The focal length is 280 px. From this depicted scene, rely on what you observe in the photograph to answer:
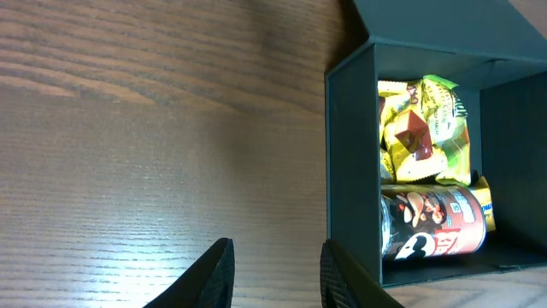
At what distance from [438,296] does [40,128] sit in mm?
415

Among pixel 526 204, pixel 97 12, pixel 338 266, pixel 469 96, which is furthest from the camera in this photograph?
pixel 469 96

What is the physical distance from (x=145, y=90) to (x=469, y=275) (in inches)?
12.30

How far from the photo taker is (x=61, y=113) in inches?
8.76

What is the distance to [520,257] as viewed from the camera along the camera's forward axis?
258mm

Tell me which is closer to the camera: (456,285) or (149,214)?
(149,214)

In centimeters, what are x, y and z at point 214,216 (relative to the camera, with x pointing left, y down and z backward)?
(5.5, 5.6, -24.8)

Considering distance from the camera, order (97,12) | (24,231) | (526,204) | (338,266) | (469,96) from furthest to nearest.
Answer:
(469,96) → (526,204) → (97,12) → (24,231) → (338,266)

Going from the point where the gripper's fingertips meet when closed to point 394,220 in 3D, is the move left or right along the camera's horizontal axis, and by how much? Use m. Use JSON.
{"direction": "right", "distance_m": 0.091}

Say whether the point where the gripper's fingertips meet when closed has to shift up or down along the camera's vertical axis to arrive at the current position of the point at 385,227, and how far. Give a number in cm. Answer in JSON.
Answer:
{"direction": "down", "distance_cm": 2.1}

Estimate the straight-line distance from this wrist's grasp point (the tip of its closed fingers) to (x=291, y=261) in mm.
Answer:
182

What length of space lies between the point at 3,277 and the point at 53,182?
7.6 centimetres

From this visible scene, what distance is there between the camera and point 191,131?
0.812 feet

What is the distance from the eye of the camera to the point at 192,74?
0.251 metres

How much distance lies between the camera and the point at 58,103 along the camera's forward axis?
22.2cm

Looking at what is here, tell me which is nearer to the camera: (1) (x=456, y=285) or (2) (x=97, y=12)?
(2) (x=97, y=12)

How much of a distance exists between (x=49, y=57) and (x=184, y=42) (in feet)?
0.349

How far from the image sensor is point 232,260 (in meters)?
0.098

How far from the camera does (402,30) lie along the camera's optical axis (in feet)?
0.715

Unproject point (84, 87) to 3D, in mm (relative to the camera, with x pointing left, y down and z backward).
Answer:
(159, -55, -227)

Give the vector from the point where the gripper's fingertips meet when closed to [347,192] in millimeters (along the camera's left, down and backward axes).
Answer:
(-63, 0, -146)

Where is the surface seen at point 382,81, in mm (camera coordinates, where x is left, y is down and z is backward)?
(-103, -71, -270)

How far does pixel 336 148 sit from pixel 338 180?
0.100 ft

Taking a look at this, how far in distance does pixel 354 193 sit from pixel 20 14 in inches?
11.99

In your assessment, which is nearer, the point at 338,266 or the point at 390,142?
the point at 338,266

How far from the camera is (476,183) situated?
30.3 cm

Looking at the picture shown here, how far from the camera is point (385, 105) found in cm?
26.3
